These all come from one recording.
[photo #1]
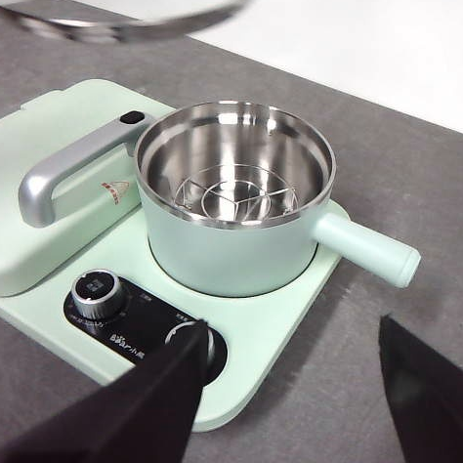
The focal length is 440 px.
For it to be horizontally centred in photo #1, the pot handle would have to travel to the left.
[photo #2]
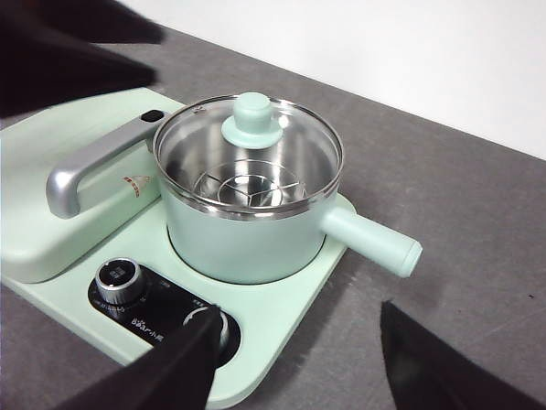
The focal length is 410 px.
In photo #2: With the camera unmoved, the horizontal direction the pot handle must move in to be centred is left.
